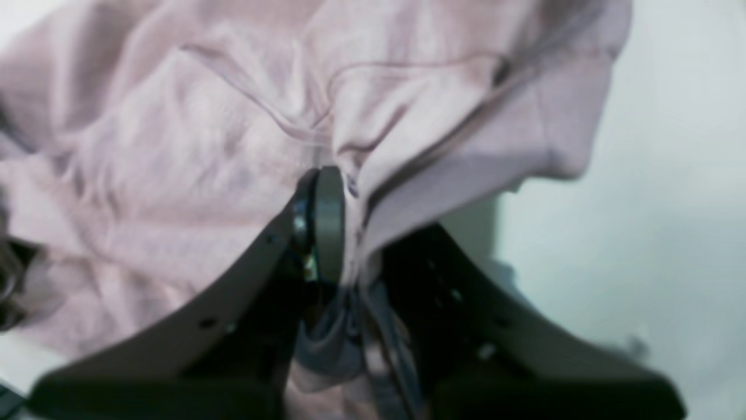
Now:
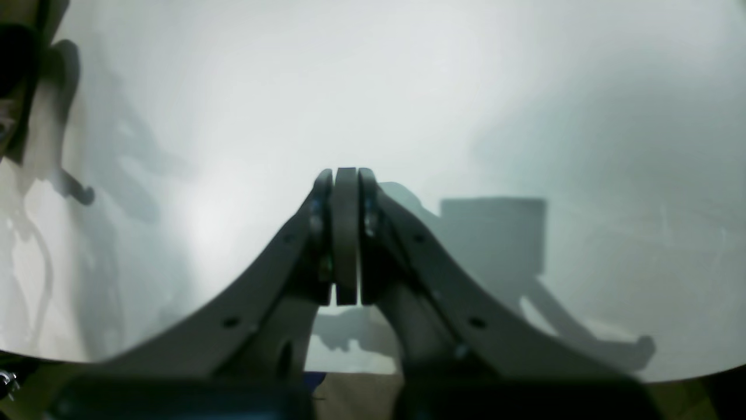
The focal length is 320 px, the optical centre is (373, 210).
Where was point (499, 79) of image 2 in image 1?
hidden
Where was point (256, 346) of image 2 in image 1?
on the gripper
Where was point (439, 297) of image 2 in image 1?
on the gripper
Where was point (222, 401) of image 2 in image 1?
on the gripper
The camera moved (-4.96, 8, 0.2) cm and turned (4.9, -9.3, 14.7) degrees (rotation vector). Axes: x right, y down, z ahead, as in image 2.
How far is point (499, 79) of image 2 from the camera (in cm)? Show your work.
Same point in image 1: hidden, so can't triangulate
Estimated depth ≈ 13.6 cm
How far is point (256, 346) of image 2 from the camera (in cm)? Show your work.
Same point in image 1: it moves with the camera, so can't triangulate
Estimated depth ≈ 5.7 cm
